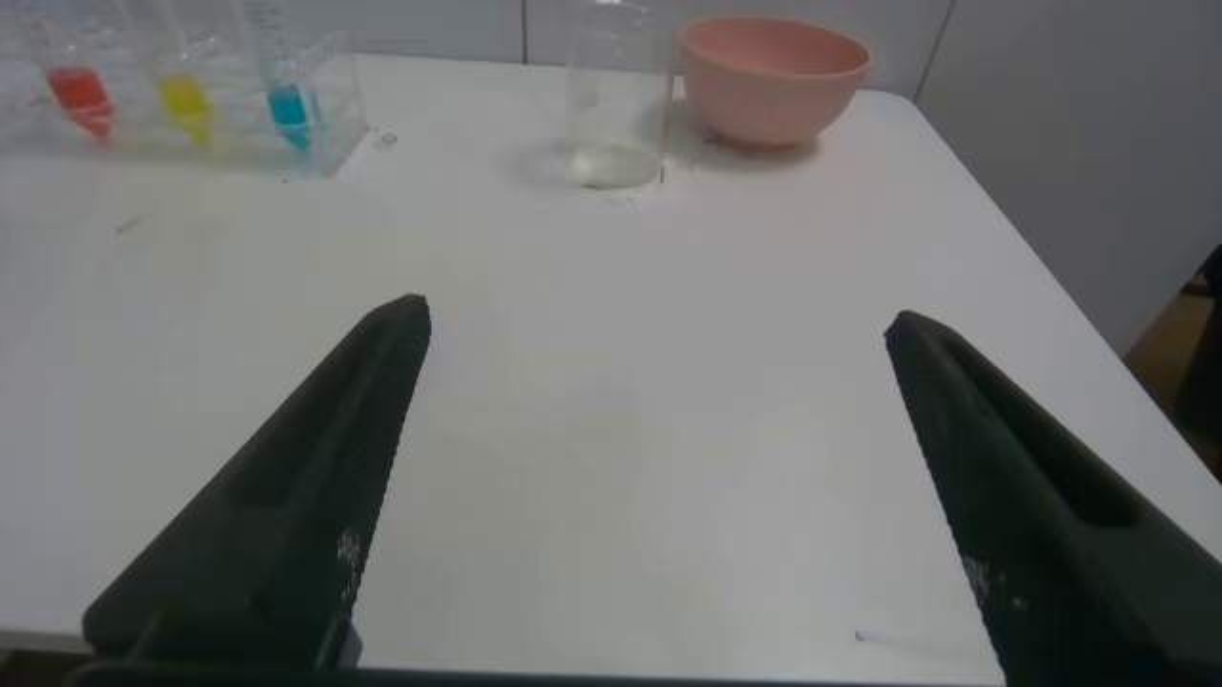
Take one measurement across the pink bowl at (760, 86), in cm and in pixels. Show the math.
Real size ~ 12.5 cm
Opposite edges: (686, 81), (860, 81)
Apparent size = 860 - 686 = 174 px
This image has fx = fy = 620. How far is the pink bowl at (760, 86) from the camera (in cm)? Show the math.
Depth = focal length * real size / apparent size = 620 * 12.5 / 174 = 44.5 cm
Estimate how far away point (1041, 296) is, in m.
0.377
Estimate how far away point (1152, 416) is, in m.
0.307
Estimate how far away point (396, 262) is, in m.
0.365
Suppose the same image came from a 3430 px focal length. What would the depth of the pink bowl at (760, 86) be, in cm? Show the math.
Depth = focal length * real size / apparent size = 3430 * 12.5 / 174 = 246.4 cm
